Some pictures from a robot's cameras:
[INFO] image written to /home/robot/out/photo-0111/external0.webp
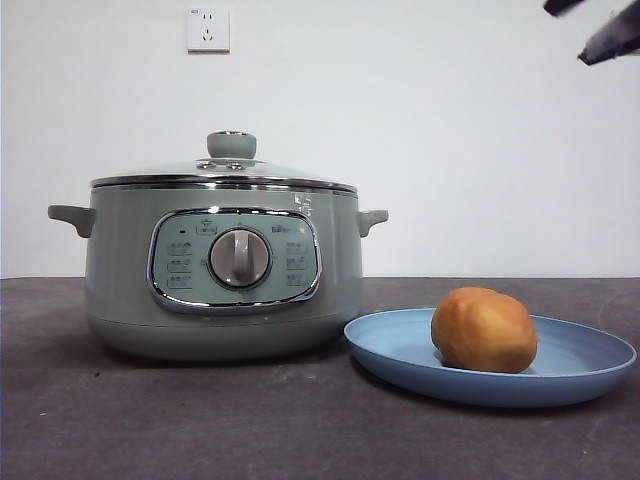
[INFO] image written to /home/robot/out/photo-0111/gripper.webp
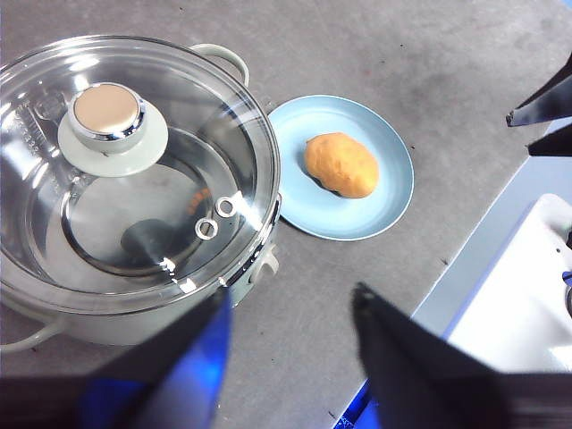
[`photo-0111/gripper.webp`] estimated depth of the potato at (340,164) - 17.6 in
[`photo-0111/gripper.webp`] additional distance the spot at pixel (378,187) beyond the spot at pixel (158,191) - 5.4 in
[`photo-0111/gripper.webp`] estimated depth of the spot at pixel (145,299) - 10.8 in
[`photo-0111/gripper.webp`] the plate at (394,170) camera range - 20.4 in
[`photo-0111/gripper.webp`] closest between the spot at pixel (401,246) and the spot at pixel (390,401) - the spot at pixel (390,401)
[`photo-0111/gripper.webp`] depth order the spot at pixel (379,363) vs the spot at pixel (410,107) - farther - the spot at pixel (410,107)
